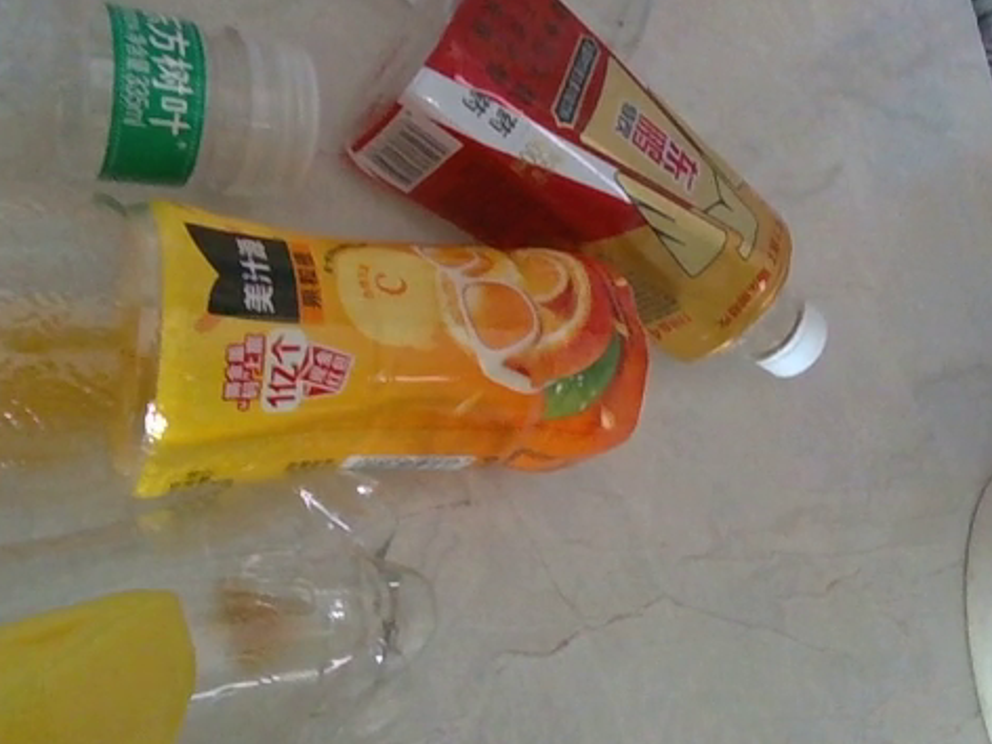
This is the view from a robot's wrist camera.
direction to move the red-labelled bottle @ (564, 150) to reach the green-labelled bottle @ (190, 78), left or right: left
In camera directions, the red-labelled bottle @ (564, 150) must be moved to the orange-labelled bottle @ (387, 370) by 1 inch to the left, 2 inches down and 2 inches back.
For the green-labelled bottle @ (190, 78) versus the orange-labelled bottle @ (387, 370) in the camera frame, the vertical direction is up.
